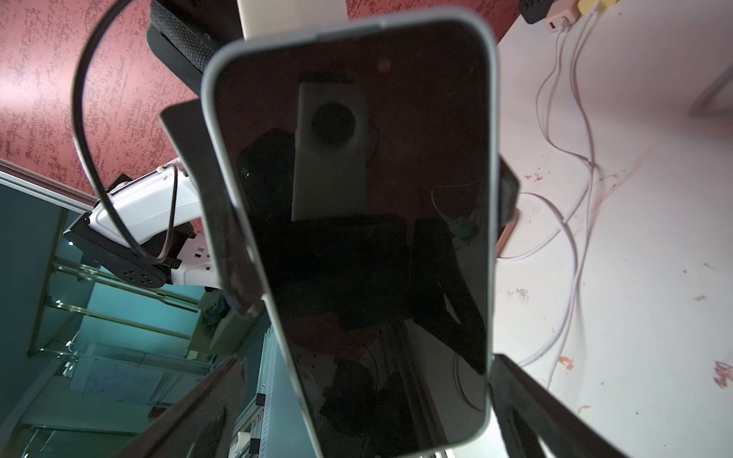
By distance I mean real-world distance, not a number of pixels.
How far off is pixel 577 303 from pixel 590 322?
1.9cm

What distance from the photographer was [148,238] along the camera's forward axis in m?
0.33

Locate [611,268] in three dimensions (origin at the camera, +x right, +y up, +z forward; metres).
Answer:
(0.242, -0.039, 0.247)

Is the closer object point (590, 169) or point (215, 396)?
point (215, 396)

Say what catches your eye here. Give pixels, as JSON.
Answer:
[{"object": "lifted phone", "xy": [357, 237]}]

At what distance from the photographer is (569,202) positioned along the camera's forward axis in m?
0.30

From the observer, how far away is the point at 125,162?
1.988 feet

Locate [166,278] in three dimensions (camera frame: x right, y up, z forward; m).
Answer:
(-0.275, -0.071, 0.361)

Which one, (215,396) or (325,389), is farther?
(325,389)

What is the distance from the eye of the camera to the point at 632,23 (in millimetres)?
333

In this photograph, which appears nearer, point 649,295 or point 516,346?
point 649,295

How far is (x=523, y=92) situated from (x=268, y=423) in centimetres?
89.8

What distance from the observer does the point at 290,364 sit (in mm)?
93

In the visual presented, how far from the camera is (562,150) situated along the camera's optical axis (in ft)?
1.10

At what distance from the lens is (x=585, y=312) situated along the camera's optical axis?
0.25 meters

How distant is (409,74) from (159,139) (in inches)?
28.80

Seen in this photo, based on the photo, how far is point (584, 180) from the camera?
0.989ft

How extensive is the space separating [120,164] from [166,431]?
0.78 metres
